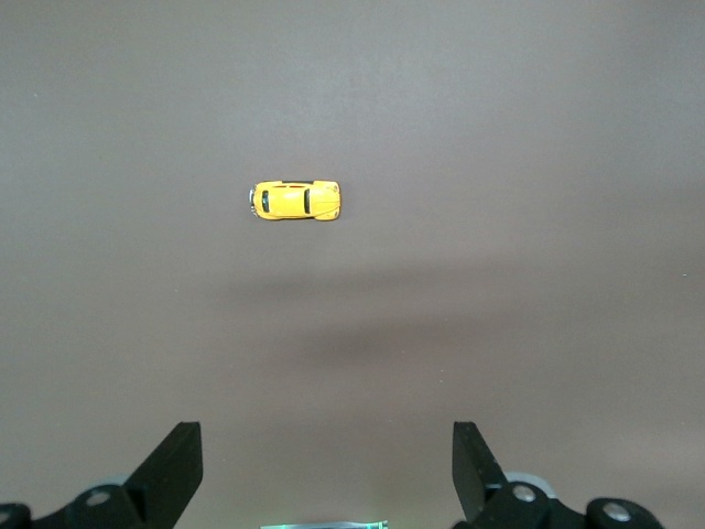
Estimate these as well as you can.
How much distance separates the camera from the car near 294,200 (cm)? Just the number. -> 50.2
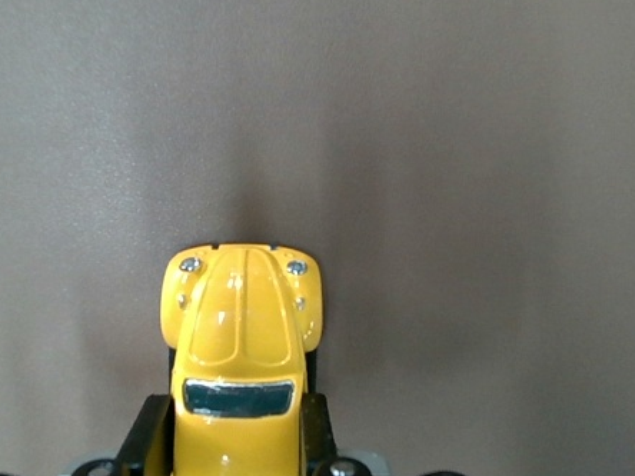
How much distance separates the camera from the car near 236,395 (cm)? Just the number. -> 14.2
